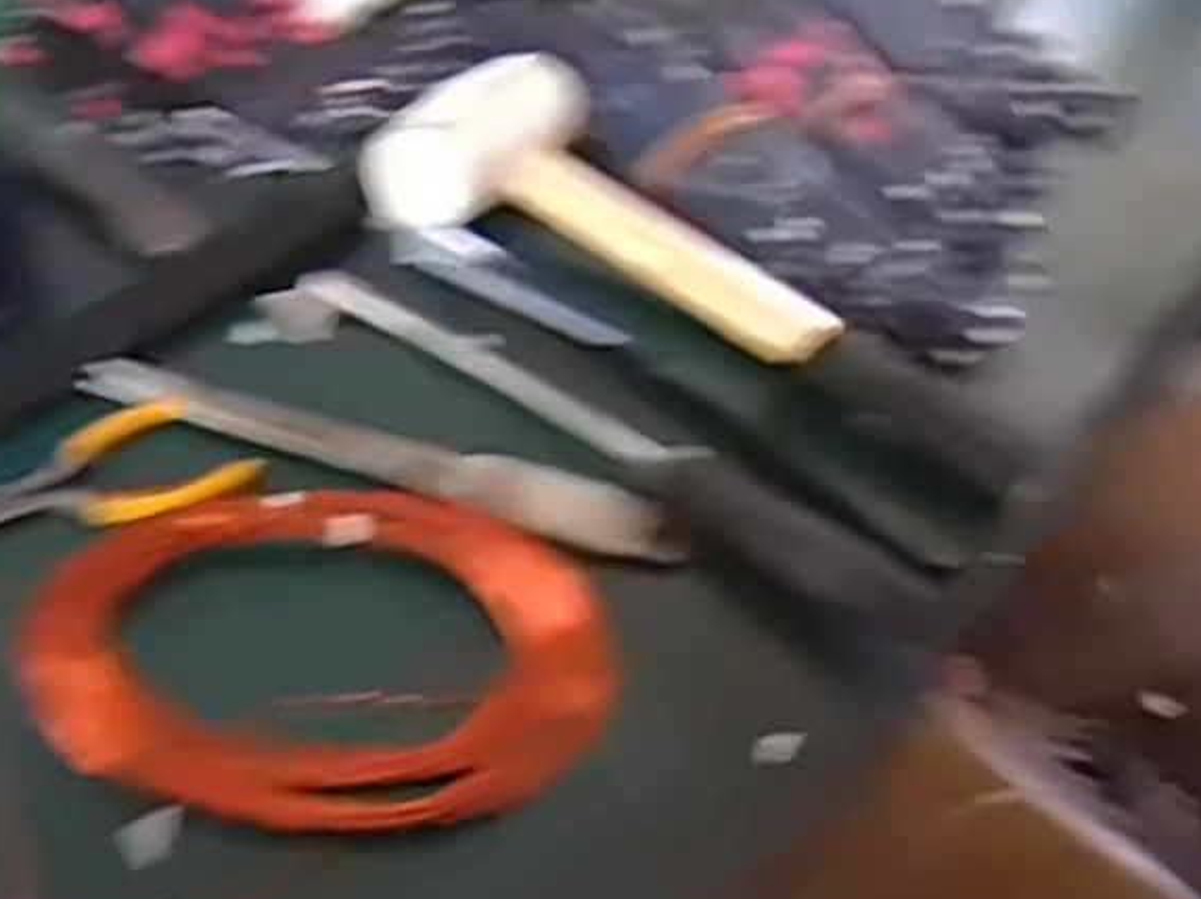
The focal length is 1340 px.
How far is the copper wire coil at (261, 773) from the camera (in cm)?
41.9
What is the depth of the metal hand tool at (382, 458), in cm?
46.5
